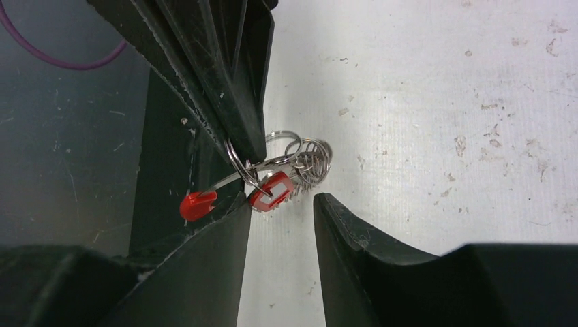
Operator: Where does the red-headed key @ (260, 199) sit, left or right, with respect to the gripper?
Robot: Left.
